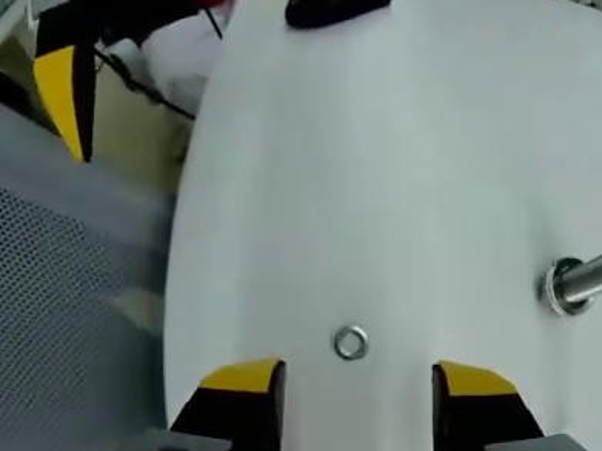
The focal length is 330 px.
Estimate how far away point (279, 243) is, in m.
0.192
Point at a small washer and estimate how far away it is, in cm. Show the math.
Pixel: (351, 344)
Opposite edges: (338, 330), (364, 357)
Size in the image = √((364 - 338)² + (357 - 330)²) = 37 px
Physical size ≈ 2.0 cm
Depth = focal length · physical size / size in the image = 330 · 2.0 / 37 = 17.8 cm
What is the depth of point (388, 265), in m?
0.183
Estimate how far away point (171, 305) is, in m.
0.183
